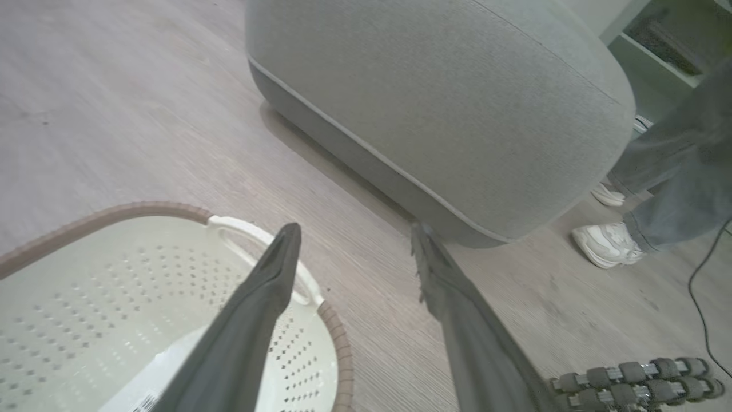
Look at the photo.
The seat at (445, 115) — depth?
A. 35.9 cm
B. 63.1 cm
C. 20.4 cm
A. 35.9 cm
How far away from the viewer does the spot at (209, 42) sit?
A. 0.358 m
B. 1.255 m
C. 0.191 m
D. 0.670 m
D. 0.670 m
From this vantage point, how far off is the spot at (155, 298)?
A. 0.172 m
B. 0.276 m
B. 0.276 m
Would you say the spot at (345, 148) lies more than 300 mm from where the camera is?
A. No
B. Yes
B. Yes
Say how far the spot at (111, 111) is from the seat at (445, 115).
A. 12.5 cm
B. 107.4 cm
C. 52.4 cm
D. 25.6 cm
C. 52.4 cm
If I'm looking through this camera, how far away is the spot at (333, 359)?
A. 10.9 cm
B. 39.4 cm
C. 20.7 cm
C. 20.7 cm
